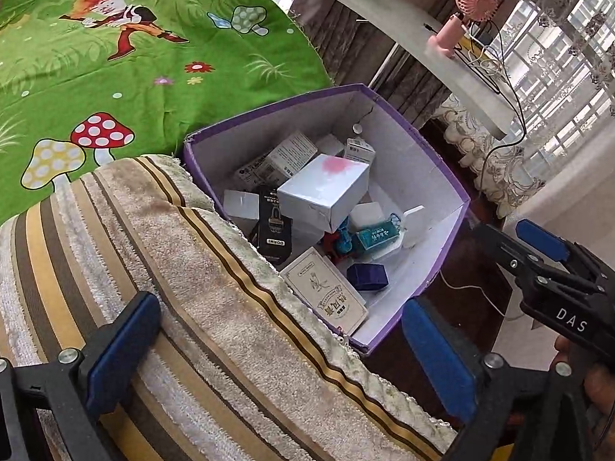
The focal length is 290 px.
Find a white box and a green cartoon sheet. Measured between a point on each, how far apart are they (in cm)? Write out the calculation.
White box: pixel (321, 196), depth ≈ 29.1 cm
Green cartoon sheet: pixel (64, 58), depth ≈ 26.0 cm
Offset across the image ≈ 36.1 cm
Depth offset = 29.1 - 26.0 = 3.1 cm
Distance = √(offset across the image² + depth offset²) = √(36.1² + 3.1²) = 36.2 cm
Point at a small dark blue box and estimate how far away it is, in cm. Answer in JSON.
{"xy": [366, 277], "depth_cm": 34.4}
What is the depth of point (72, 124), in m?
0.22
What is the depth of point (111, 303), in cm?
9.8
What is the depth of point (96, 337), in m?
0.07
